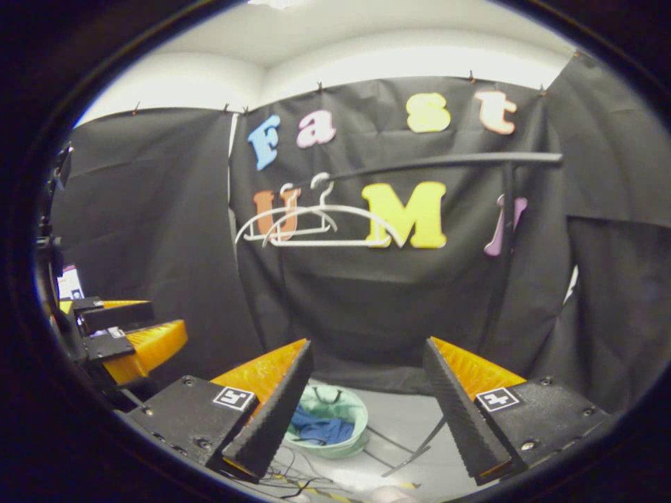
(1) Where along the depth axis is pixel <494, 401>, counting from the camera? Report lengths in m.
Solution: 0.056 m or so.
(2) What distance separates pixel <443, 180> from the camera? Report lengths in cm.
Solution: Roughly 81.1 cm.
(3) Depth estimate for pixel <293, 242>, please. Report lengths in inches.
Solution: Depth: 44.2 in.
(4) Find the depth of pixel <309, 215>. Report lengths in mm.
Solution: Its depth is about 1097 mm.
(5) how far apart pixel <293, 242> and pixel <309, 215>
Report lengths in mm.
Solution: Around 174 mm, point to point.
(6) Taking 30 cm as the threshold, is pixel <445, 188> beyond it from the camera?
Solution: Yes
